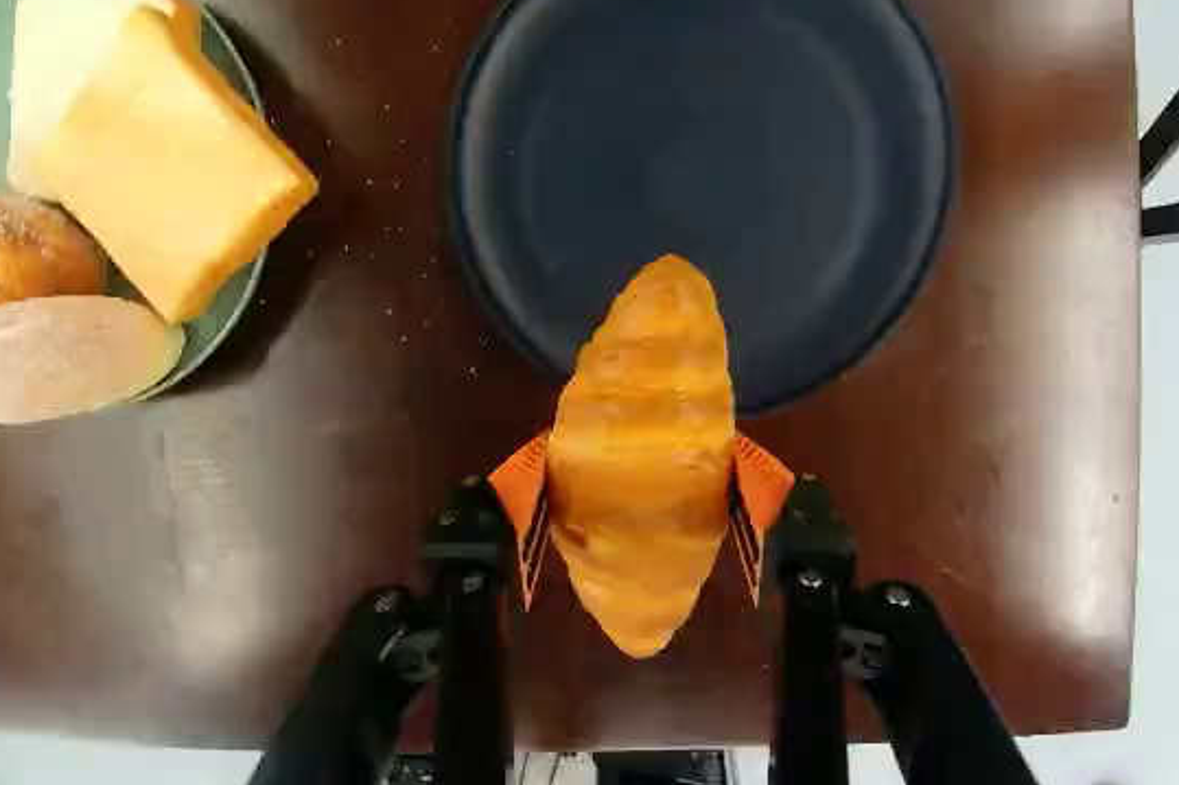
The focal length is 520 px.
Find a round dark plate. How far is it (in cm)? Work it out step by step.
Location: (703, 88)
Edge pixels: (460, 101), (946, 201)
Span in the image = √((946 - 460)² + (201 - 101)²) = 496 px
Real span ≈ 25.3 cm
Depth = focal length × real span / span in the image = 520 × 25.3 / 496 = 26.5 cm
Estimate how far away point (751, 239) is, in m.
0.28
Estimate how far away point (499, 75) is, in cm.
27.0
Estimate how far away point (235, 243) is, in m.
0.26
